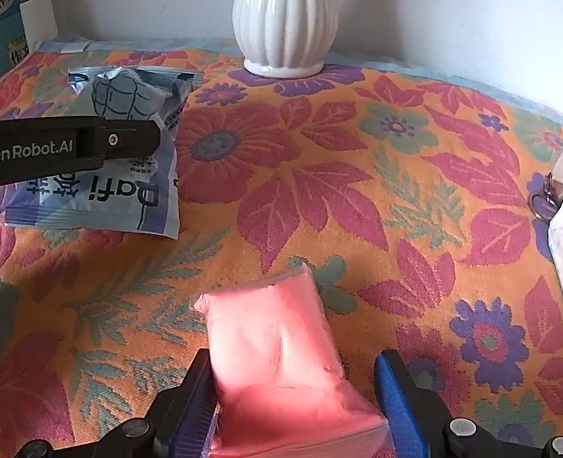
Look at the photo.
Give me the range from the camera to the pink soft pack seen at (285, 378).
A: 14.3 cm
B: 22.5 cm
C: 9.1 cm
C
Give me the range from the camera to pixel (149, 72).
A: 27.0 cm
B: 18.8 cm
B
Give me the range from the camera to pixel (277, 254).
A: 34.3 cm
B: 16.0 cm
B
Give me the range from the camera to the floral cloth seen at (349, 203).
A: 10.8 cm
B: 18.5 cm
B
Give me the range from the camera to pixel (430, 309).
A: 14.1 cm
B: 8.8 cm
A
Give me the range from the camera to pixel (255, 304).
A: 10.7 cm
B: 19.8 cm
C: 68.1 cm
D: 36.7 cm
A
